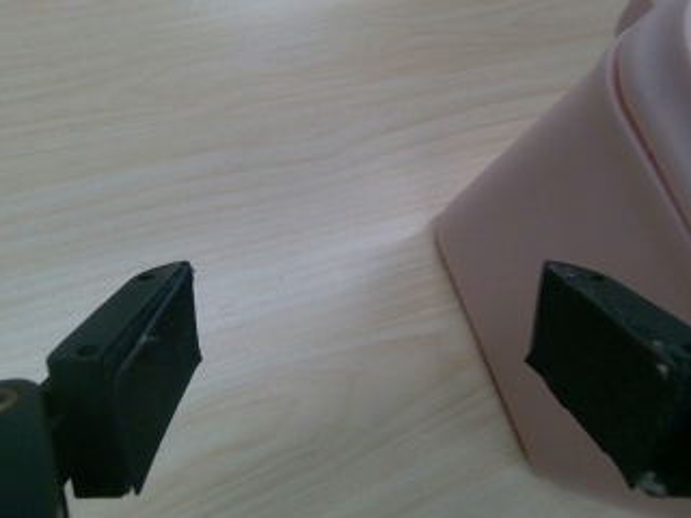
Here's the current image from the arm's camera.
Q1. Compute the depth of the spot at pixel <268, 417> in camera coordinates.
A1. 20.3 cm

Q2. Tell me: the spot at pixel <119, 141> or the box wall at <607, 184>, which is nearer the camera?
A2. the box wall at <607, 184>

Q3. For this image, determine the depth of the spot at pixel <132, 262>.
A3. 20.6 cm

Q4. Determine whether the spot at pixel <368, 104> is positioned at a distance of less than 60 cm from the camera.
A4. yep

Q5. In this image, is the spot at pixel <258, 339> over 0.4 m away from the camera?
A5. nope

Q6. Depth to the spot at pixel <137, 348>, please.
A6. 7.0 cm

